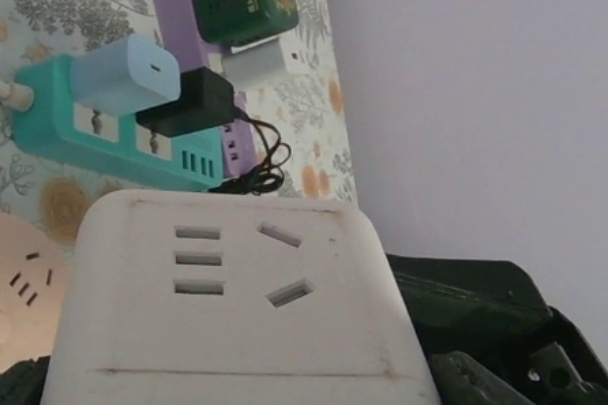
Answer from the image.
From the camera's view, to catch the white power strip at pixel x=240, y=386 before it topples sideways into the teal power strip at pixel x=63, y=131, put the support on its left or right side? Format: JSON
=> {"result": "left"}
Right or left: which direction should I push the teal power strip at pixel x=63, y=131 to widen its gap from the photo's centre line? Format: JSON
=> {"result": "left"}
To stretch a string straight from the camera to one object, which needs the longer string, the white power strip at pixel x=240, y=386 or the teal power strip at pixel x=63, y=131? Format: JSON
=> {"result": "the teal power strip"}
